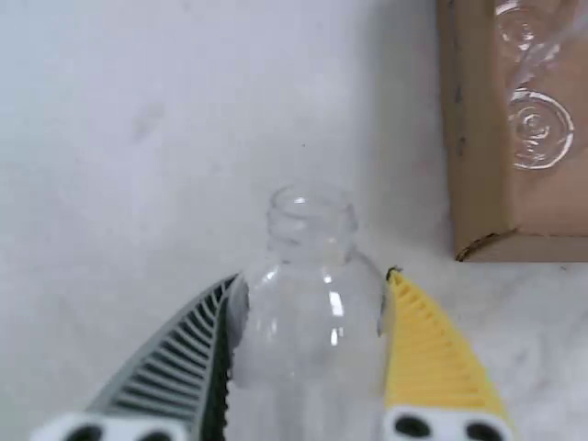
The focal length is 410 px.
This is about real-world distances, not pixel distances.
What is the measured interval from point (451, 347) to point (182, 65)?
176 mm

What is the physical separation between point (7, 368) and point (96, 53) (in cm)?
15.5

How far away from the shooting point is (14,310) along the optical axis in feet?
0.598

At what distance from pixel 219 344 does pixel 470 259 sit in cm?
10.4

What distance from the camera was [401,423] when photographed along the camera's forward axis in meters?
0.082

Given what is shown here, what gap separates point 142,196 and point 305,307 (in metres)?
0.099

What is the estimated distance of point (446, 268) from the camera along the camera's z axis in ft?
0.551

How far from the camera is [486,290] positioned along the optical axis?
0.164 meters

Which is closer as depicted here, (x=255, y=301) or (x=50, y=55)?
(x=255, y=301)

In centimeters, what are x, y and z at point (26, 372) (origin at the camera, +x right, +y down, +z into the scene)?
(-11.3, 6.3, 17.5)

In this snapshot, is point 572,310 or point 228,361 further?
point 572,310

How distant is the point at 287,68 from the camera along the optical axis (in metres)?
0.198

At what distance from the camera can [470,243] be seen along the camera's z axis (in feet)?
0.504

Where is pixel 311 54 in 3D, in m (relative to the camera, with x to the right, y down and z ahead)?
(0.008, -0.080, 0.199)

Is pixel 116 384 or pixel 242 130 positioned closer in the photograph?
pixel 116 384

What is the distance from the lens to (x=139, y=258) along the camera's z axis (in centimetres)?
18.2

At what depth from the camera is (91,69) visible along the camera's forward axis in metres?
0.211

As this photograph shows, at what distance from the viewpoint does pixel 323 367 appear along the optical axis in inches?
5.15

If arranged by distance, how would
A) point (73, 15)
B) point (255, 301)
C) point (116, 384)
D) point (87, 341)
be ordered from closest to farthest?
point (116, 384)
point (255, 301)
point (87, 341)
point (73, 15)

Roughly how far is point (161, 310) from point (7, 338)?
0.227 feet

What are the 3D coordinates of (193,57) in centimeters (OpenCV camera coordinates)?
(-5.0, -8.2, 20.6)

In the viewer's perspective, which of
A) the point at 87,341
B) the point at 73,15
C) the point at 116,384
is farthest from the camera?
the point at 73,15
